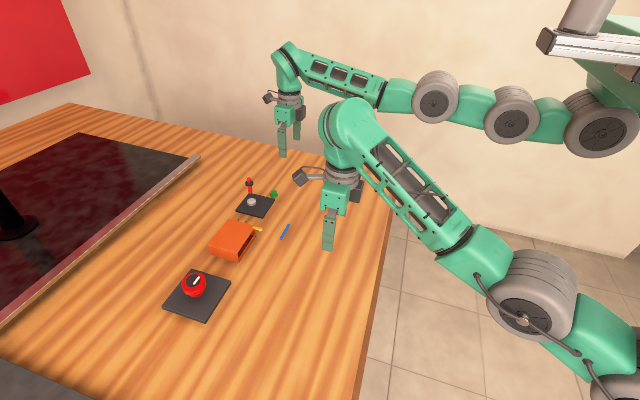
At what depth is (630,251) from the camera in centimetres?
211.8

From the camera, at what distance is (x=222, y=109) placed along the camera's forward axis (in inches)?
95.13

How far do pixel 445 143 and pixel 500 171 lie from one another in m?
0.416

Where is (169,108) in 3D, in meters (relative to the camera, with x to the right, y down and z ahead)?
(-1.267, -0.771, 2.570)

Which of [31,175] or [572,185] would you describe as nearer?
[31,175]

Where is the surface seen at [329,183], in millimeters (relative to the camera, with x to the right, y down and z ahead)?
(17, -30, 559)

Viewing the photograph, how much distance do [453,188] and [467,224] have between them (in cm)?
192.4

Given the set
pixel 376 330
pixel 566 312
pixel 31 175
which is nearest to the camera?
pixel 566 312

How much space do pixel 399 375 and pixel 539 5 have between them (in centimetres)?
193.5

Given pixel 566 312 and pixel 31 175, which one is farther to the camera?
pixel 31 175

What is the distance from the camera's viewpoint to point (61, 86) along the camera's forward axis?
1.864 meters

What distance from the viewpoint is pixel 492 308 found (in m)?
0.446

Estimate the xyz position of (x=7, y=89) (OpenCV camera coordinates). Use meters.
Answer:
(-1.541, -0.545, 1.505)

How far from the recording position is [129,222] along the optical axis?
0.953 metres

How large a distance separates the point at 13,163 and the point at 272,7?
4.994 feet

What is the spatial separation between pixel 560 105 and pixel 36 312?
1.262 metres

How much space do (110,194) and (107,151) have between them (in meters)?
0.300

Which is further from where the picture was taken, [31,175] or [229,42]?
[229,42]

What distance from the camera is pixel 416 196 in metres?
0.473

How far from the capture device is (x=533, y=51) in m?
1.607

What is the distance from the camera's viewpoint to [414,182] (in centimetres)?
48.1

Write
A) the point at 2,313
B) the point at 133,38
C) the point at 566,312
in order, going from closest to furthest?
the point at 566,312
the point at 2,313
the point at 133,38

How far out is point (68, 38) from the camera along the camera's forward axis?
67.43 inches
